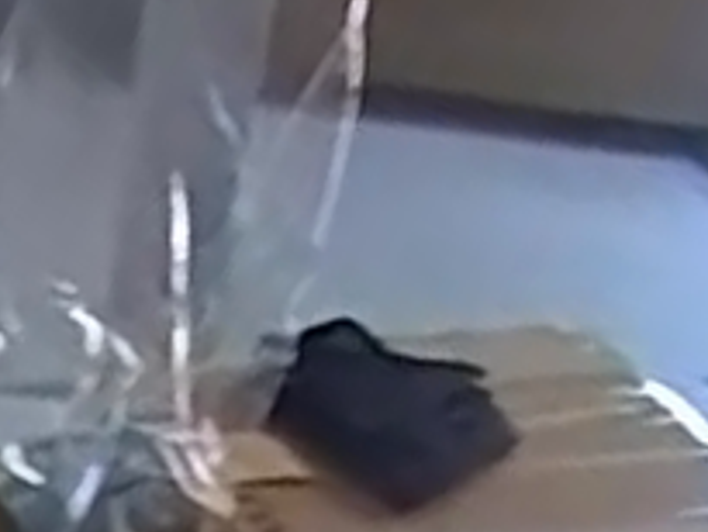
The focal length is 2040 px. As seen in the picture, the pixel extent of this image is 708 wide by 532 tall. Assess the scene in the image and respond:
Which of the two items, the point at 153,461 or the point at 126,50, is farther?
the point at 126,50

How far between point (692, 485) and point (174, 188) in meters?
0.261

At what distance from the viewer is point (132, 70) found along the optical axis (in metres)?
0.812

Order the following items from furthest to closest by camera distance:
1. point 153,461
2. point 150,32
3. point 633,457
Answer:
point 633,457, point 150,32, point 153,461

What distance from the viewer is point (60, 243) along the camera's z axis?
864 mm

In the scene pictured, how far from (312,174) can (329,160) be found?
0.034 feet

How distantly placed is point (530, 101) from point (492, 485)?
1.986m

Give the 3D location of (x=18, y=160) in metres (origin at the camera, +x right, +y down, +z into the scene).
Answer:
(-0.146, -0.046, 0.884)

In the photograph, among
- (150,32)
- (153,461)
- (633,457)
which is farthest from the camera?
(633,457)

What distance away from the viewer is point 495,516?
82.8cm

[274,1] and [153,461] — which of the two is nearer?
[153,461]

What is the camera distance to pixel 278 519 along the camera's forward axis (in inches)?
31.37

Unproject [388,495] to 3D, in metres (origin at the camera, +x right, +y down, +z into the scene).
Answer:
(0.013, 0.090, 0.812)

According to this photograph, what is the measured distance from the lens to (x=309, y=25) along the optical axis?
82.5cm

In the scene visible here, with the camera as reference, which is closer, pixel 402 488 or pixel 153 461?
pixel 153 461

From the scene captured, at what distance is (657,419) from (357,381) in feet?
0.489

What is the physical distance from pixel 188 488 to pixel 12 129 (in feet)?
0.743

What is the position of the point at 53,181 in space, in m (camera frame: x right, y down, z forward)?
(-0.128, -0.036, 0.867)

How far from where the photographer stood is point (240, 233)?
777 millimetres

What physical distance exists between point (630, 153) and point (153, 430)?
192.5cm

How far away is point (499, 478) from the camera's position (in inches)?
33.57

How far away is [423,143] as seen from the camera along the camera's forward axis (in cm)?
243.1

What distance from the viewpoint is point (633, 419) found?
0.921 metres
